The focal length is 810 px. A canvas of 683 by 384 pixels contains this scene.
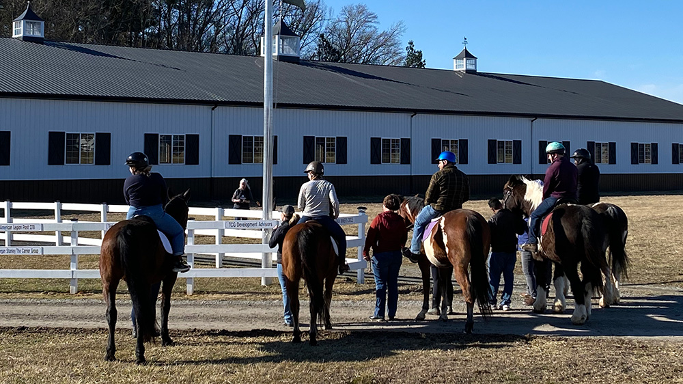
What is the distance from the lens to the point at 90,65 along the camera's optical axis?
35562mm

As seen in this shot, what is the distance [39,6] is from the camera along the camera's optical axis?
49656 millimetres

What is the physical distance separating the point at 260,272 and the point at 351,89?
91.4 feet

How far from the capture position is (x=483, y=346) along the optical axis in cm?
895

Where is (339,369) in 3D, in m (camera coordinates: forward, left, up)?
(7.89, 0.02, -1.74)

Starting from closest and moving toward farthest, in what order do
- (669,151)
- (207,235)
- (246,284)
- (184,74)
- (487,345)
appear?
(487,345), (246,284), (207,235), (184,74), (669,151)

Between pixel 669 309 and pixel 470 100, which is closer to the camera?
pixel 669 309

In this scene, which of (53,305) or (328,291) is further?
(53,305)

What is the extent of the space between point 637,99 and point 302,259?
154 feet

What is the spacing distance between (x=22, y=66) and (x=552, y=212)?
28.0m

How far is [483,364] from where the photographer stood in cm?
805

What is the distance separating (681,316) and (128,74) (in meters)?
28.9

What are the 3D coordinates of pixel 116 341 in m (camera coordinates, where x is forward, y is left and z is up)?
(9.36, 2.61, -1.73)

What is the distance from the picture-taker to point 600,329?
32.9 feet

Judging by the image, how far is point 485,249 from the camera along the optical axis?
33.3 feet

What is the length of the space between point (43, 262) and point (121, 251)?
29.3 feet

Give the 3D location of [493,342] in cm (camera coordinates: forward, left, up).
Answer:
(920, -173, -172)

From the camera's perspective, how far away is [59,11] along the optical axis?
50781mm

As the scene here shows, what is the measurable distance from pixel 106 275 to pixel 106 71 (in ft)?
92.8

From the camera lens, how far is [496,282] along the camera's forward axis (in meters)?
11.8

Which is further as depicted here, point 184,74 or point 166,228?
point 184,74

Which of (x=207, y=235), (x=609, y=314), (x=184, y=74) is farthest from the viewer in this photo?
(x=184, y=74)

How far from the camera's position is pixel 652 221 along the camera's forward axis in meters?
24.9
